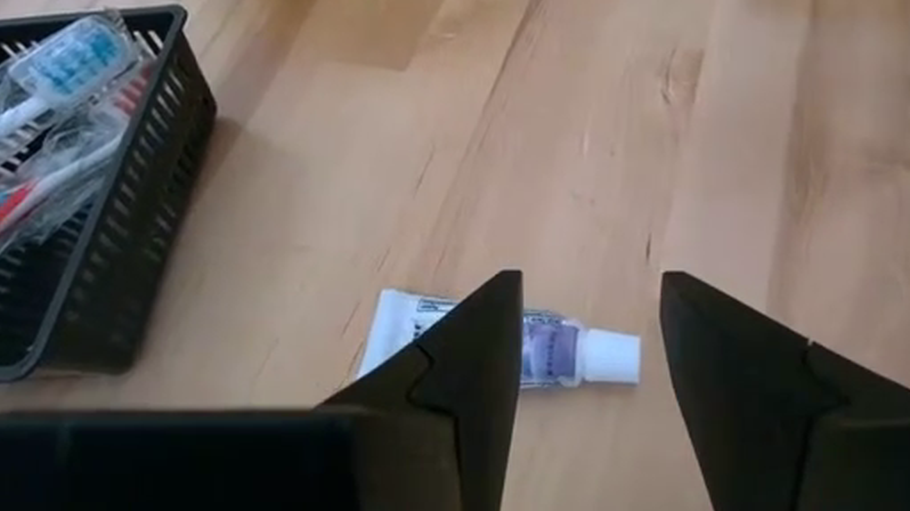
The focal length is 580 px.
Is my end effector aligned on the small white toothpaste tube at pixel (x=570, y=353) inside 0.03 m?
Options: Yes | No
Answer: No
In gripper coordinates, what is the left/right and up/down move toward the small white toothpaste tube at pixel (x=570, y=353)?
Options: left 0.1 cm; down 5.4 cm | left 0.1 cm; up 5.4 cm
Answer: left 0.1 cm; down 5.4 cm
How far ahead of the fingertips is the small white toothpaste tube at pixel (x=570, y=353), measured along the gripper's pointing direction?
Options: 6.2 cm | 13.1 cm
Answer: 6.2 cm
